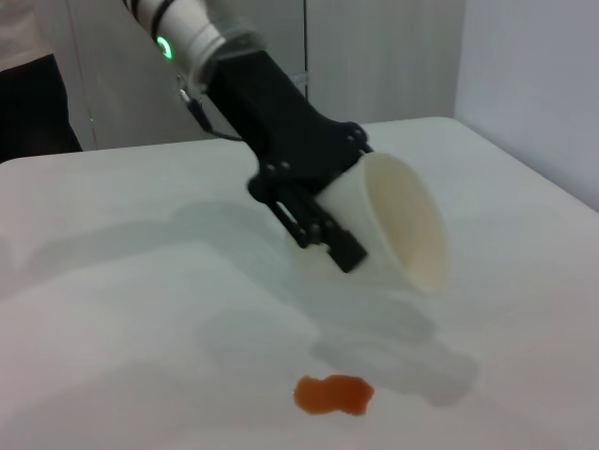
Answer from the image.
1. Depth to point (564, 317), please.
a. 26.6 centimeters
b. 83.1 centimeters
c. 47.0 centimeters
c
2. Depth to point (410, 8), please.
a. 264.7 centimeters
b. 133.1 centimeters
b
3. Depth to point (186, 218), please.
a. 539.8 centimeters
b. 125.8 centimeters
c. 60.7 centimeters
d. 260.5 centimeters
c
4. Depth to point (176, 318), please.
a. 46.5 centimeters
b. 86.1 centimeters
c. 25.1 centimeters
a
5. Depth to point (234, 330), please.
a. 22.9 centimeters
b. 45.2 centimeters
b
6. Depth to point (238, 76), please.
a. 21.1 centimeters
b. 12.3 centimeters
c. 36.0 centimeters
c
